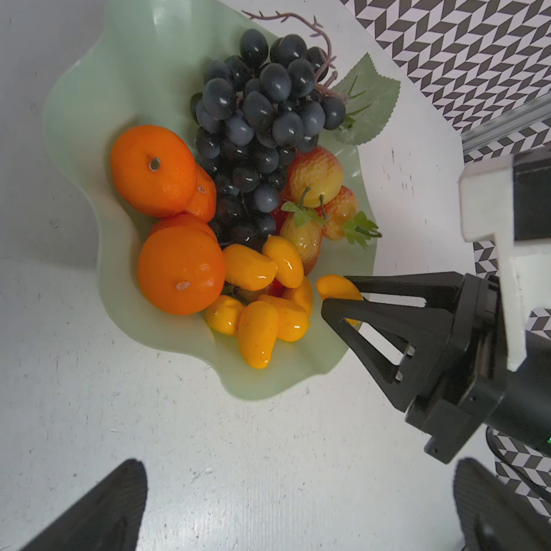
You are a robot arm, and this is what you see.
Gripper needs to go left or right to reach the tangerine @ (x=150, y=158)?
Left
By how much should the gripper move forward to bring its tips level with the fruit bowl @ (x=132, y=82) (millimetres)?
Approx. 127 mm
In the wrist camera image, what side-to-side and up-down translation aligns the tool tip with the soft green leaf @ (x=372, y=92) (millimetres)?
Right: 63 mm, up: 102 mm
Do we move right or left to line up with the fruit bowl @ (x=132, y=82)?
Left
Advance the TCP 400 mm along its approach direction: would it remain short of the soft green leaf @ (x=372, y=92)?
No
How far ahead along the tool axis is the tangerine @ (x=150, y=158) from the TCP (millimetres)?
Approx. 101 mm
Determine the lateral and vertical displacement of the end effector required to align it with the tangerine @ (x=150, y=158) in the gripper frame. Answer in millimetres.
Left: 64 mm, up: 71 mm
